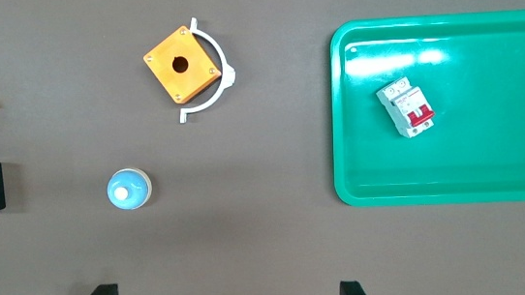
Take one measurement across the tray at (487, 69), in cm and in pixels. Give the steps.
Physical size: about 26.3 cm
Opposite edges: (445, 15), (451, 203)
Size in pixels = sqrt((451 - 445)^2 + (203 - 15)^2) = 188 px
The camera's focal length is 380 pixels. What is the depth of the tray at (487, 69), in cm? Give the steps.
Depth = focal length * physical size / size in pixels = 380 * 26.3 / 188 = 53.2 cm
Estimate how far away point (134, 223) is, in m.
0.59
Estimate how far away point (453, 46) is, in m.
0.53
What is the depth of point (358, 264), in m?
0.58
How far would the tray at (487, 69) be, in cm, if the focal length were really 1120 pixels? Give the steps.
Depth = focal length * physical size / size in pixels = 1120 * 26.3 / 188 = 156.7 cm
